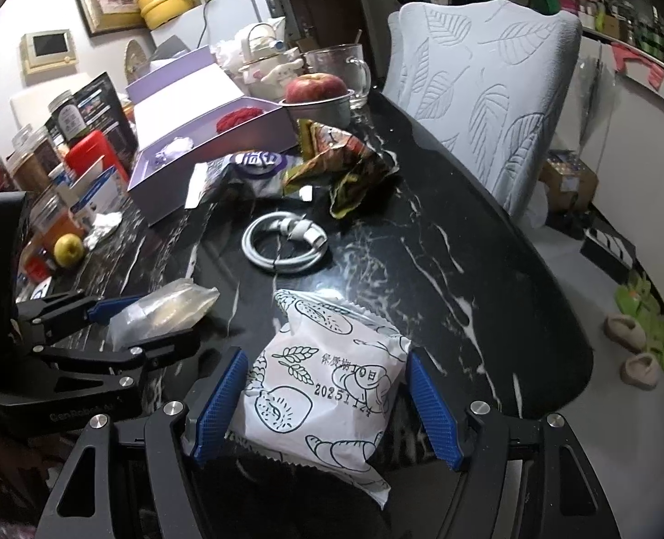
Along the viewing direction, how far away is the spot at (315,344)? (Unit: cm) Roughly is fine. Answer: The camera sees the spot at (315,344) at a depth of 10 centimetres.
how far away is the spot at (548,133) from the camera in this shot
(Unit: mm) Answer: Seen from the camera, the spot at (548,133) lies at a depth of 241 millimetres.
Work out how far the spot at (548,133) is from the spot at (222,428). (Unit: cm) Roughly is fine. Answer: In the real scene, the spot at (548,133) and the spot at (222,428) are separated by 41 centimetres, point to point.
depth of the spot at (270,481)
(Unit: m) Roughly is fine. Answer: From where the picture was taken, the spot at (270,481) is about 0.11 metres away.
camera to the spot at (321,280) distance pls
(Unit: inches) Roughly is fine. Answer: The spot at (321,280) is at a depth of 7 inches.
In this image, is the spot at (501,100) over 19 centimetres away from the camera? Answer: Yes
